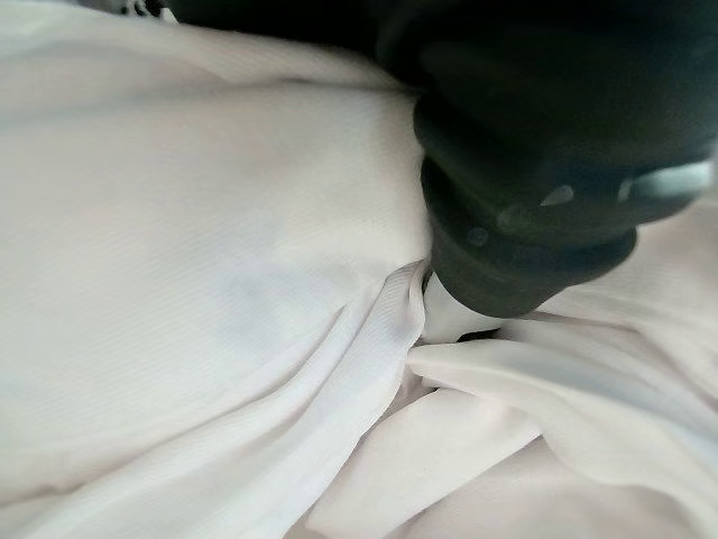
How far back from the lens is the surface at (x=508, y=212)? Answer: about 67 millimetres
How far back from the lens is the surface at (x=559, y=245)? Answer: about 74 millimetres
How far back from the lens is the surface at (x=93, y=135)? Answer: about 80 millimetres
